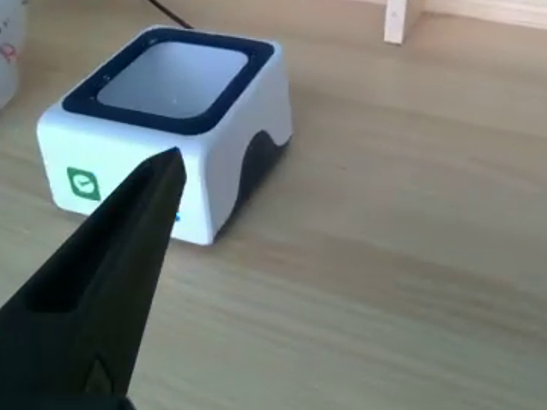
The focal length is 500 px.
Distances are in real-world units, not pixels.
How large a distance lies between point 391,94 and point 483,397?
0.810 feet

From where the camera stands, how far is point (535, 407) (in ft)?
0.572

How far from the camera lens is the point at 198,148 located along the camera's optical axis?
21.8 centimetres

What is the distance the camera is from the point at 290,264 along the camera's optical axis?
0.792 ft

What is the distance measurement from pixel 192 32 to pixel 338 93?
12.3 centimetres

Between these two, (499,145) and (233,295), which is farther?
(499,145)

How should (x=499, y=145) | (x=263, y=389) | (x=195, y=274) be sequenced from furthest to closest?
(x=499, y=145)
(x=195, y=274)
(x=263, y=389)

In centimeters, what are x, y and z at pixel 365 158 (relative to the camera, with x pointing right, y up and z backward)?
(5.8, 2.9, -30.6)

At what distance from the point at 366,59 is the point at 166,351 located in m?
0.307

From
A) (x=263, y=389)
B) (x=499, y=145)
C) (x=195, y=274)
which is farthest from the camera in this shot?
(x=499, y=145)

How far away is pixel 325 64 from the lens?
0.417 m

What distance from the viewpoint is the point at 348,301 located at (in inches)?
8.70

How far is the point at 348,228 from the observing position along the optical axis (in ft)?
0.845

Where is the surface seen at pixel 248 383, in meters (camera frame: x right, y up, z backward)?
(-0.009, -0.068, -0.195)

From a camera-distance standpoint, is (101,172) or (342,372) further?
(101,172)

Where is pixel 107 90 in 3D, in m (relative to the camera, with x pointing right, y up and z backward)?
(-0.083, 0.058, -0.263)

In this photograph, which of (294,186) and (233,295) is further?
(294,186)

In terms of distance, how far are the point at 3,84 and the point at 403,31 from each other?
0.320 meters

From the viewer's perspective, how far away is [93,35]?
0.483 metres

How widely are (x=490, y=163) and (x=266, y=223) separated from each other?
14.6 cm

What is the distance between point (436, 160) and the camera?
30.0cm

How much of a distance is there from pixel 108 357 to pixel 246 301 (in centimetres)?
14.3

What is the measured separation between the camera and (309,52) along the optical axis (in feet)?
1.436
